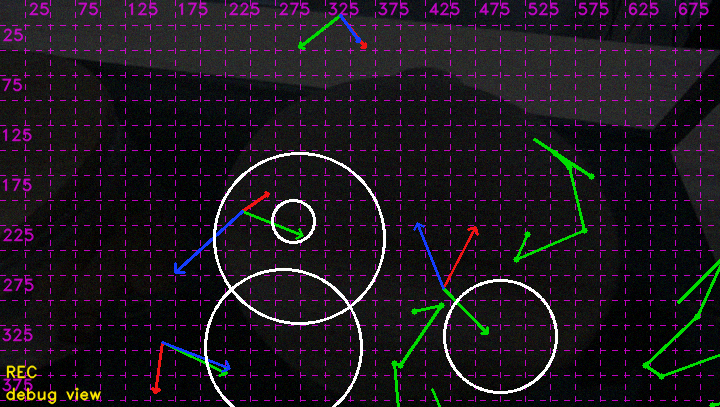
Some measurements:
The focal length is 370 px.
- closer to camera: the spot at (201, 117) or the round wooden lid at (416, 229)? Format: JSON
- {"value": "round wooden lid at (416, 229)"}
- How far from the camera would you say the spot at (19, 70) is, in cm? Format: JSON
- {"value_cm": 8.0}
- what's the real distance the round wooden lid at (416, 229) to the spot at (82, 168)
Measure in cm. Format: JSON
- {"value_cm": 6.2}
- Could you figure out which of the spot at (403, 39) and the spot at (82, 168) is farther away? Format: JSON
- {"value": "spot at (403, 39)"}
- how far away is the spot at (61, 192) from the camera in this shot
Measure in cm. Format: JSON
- {"value_cm": 6.2}
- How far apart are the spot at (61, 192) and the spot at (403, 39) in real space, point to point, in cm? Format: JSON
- {"value_cm": 24.2}
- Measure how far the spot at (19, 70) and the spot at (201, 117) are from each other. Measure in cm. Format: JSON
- {"value_cm": 11.2}
